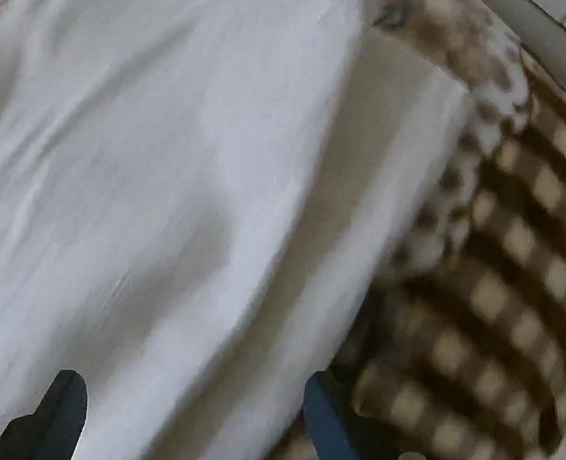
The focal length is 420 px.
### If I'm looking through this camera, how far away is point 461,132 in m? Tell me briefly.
Around 0.188 m.

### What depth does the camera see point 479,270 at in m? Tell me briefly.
Somewhere near 0.187 m.

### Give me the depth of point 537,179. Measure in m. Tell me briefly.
It's 0.192 m away.

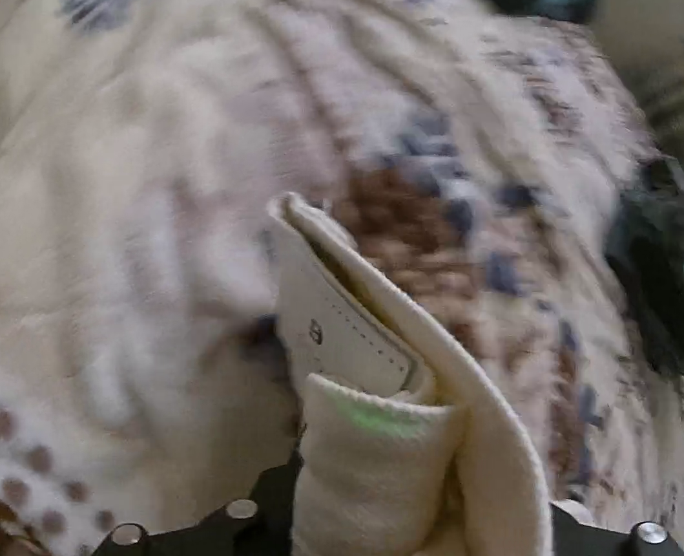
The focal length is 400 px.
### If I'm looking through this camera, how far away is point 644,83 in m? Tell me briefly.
Around 1.007 m.

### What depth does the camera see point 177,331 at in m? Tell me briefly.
Somewhere near 0.184 m.

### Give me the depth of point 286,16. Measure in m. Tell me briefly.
It's 0.298 m away.

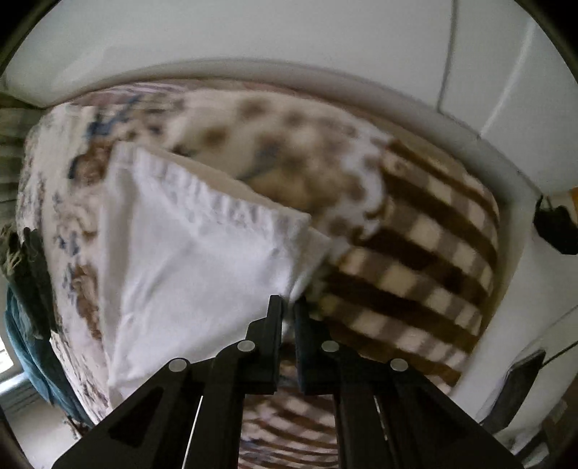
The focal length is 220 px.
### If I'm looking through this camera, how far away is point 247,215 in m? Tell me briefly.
Around 0.124 m.

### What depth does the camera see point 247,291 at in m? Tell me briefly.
Somewhere near 0.137 m.

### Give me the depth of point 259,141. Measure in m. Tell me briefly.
It's 0.153 m away.

